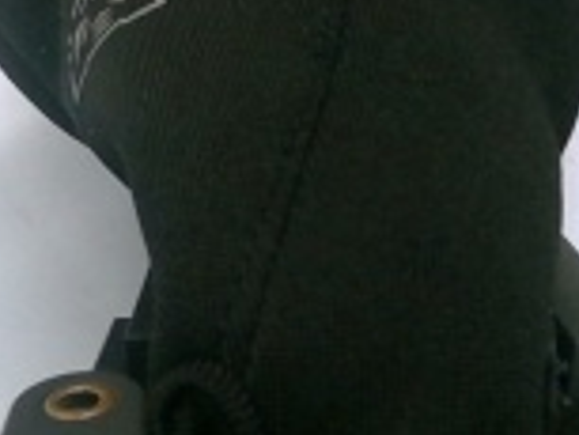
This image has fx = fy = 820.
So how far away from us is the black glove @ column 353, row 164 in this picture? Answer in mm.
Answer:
81 mm
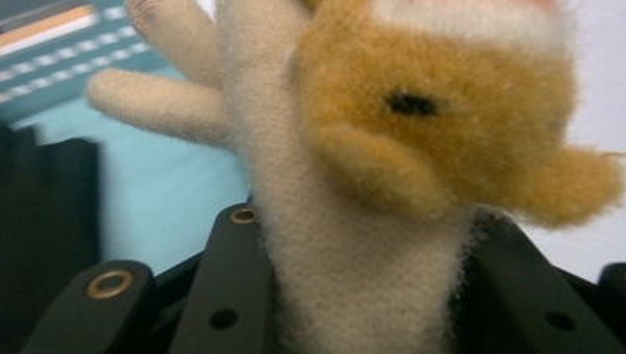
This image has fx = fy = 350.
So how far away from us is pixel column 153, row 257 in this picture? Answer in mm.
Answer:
230 mm
